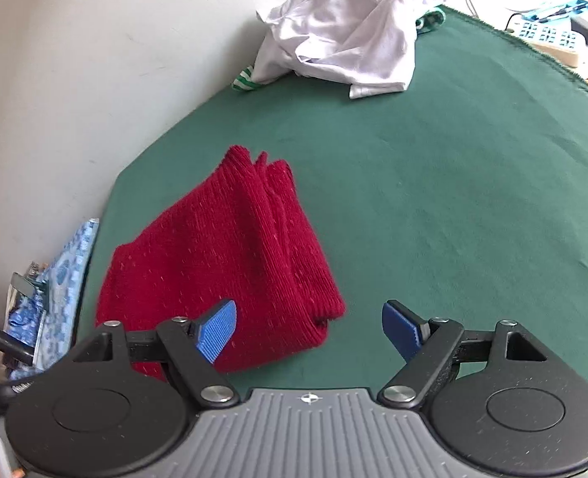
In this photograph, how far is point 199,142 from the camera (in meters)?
0.478

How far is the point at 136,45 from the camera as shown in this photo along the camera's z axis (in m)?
0.454

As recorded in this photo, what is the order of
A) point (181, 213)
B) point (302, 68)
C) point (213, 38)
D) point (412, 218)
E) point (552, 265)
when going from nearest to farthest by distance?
1. point (552, 265)
2. point (412, 218)
3. point (181, 213)
4. point (302, 68)
5. point (213, 38)

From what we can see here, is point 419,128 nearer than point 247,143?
Yes

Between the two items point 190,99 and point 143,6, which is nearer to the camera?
point 143,6

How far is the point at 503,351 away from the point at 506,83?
27.9 cm

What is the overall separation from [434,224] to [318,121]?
193 mm

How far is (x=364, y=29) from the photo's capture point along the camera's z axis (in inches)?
12.52

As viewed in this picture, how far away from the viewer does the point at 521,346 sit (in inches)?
2.71

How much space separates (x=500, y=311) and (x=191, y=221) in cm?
23.2

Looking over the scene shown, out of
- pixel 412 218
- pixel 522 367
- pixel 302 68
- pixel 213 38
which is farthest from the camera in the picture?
pixel 213 38

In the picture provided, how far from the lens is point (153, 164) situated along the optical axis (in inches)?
21.70

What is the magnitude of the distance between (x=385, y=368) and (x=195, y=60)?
23.53 inches

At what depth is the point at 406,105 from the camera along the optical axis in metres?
0.271

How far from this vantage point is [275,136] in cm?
35.9

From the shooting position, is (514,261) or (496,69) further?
(496,69)

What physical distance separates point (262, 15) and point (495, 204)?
48.4 cm

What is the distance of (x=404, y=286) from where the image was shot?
191 millimetres

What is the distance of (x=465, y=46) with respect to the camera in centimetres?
26.8

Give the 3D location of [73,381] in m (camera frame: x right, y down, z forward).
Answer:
(-0.052, 0.033, 0.053)

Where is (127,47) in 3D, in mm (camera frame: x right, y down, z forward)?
(-332, -366, 451)

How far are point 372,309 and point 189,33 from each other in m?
0.566

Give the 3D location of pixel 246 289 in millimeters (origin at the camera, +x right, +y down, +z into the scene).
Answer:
(-31, 32, 196)
